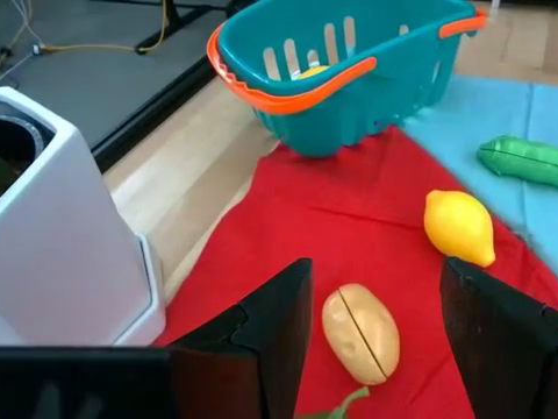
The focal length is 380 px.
Measured along the approach axis, the fingertips are short of the potato by 2.7 inches.
To bring the jaws onto the potato vertically in the wrist view, the gripper should travel 2.8 inches down.
